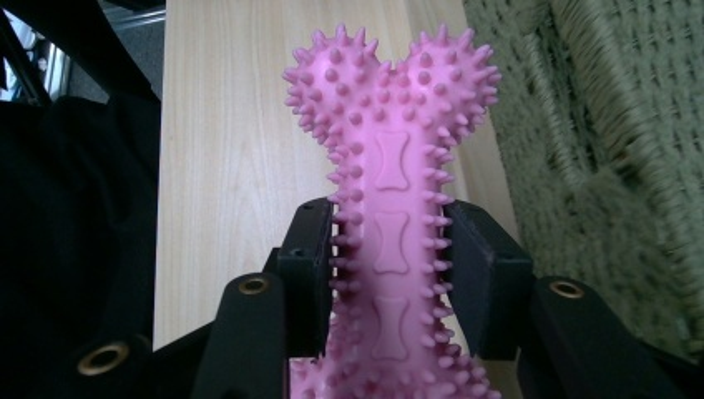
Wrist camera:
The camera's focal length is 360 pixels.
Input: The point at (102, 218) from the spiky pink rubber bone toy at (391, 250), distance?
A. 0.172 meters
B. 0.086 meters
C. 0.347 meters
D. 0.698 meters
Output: C
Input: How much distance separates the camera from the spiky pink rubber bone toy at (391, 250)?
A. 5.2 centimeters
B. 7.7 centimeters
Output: B
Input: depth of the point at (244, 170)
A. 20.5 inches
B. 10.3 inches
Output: B
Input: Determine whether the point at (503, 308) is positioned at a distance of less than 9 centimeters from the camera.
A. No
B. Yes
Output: B
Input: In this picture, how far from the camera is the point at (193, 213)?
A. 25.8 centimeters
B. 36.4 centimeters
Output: A
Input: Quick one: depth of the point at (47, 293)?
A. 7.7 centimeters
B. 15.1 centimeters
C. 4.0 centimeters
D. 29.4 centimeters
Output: D
